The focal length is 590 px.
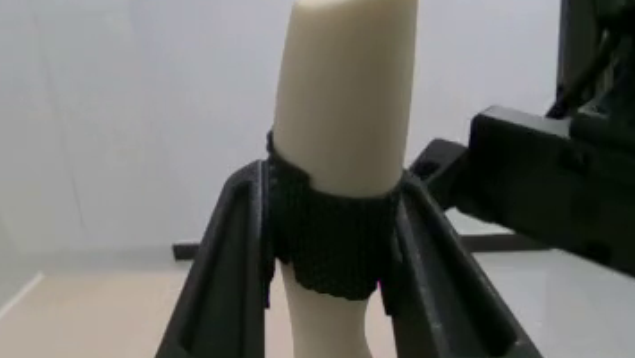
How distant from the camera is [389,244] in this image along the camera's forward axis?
104 millimetres

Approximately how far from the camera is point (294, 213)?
0.331ft

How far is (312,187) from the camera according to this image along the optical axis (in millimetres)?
99

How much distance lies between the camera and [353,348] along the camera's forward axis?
4.68 inches

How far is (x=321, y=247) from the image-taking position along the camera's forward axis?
0.102 meters

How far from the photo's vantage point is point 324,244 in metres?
0.101

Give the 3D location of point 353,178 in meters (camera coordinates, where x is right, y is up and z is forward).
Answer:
(0.006, 0.000, 0.098)

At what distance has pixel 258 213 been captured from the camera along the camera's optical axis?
104mm

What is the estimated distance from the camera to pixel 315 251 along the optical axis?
0.102m

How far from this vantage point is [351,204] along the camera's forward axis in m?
0.098
